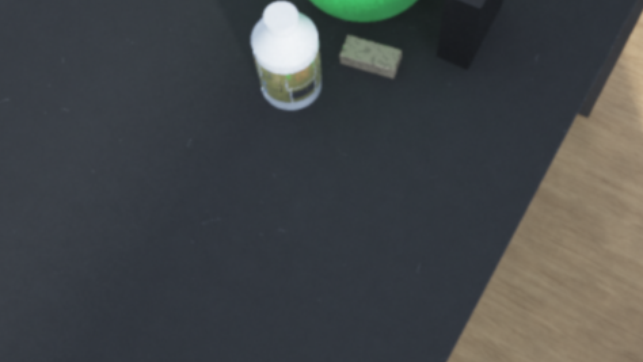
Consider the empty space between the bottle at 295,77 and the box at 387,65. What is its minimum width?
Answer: 23 mm
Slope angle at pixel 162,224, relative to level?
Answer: 0 deg
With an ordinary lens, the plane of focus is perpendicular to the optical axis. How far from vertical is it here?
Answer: 68 deg
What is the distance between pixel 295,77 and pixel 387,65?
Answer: 106 mm
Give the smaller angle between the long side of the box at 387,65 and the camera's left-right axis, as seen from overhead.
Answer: 19 deg
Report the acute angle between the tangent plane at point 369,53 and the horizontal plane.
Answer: 0 deg
